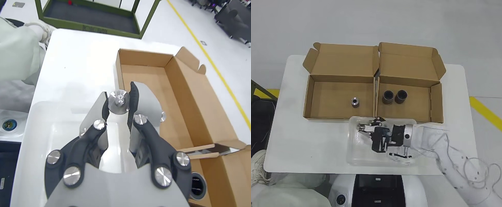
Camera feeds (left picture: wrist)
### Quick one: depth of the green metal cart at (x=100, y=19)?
85 cm

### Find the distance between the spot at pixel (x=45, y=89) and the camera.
33 cm

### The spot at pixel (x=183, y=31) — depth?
205 cm

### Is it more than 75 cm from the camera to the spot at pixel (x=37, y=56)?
no

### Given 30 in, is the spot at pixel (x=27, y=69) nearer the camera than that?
yes

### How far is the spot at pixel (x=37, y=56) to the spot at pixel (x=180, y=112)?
56 cm

